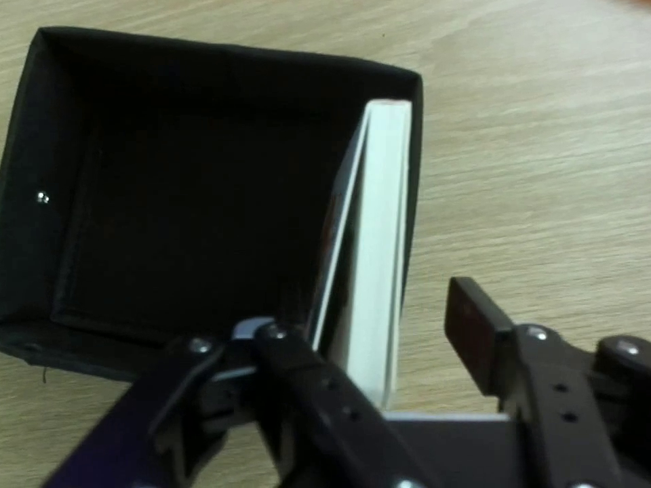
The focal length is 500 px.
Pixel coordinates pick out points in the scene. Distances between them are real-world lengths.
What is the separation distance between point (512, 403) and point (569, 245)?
0.165 m

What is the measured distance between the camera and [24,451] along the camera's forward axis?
0.249 m

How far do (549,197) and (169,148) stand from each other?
0.642 ft

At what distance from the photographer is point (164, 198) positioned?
25.7 centimetres

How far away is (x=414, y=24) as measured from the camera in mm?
266

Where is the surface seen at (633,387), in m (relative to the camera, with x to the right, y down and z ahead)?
(0.069, 0.032, 0.117)

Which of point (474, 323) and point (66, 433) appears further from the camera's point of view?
point (66, 433)

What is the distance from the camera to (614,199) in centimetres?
25.5

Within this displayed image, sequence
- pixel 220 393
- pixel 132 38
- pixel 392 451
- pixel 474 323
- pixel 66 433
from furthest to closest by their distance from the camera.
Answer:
pixel 66 433 > pixel 132 38 > pixel 474 323 > pixel 220 393 > pixel 392 451

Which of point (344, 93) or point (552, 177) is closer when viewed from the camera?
point (344, 93)

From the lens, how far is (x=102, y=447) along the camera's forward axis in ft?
0.271

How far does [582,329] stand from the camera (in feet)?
0.820

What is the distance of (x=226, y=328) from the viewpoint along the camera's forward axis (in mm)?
250

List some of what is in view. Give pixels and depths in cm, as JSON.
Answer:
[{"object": "book", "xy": [381, 237], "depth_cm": 14.1}]

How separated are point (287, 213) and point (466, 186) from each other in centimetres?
9.1

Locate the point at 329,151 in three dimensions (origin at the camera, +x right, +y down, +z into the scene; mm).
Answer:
(2, -48, 257)

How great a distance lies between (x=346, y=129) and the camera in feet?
0.844

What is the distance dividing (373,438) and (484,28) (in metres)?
0.245
